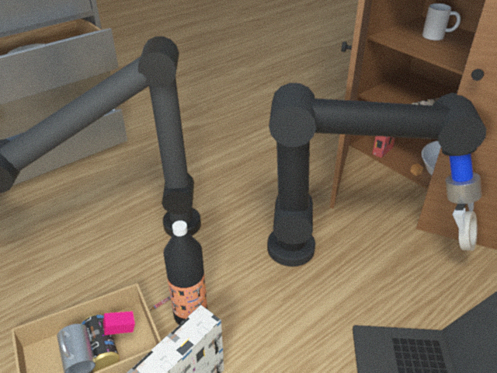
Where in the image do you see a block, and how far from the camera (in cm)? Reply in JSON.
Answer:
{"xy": [119, 322], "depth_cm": 110.5}

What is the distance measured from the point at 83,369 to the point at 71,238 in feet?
1.59

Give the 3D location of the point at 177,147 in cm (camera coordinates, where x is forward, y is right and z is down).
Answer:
(126.1, -18.8, -10.4)

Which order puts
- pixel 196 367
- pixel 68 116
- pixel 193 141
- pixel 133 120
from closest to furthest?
pixel 196 367 < pixel 68 116 < pixel 193 141 < pixel 133 120

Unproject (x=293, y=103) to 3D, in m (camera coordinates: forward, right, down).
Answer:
(1.049, 0.100, -0.182)

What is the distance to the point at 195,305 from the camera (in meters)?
1.14

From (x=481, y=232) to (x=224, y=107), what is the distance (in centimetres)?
113.0

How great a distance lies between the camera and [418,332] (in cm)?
116.8

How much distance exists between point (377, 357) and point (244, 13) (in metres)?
2.38

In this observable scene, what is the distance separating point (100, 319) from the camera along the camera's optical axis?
3.726 feet

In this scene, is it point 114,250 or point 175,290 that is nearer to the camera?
point 175,290

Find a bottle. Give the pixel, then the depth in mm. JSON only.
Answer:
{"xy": [185, 273], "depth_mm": 1062}

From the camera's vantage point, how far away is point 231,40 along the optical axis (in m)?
2.62

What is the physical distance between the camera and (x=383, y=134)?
3.710ft

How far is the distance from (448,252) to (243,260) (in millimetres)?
599

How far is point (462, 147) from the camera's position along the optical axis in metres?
1.14

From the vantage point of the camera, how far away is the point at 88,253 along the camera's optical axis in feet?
4.55

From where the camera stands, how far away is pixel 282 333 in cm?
117.9

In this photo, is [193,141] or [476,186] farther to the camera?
[193,141]
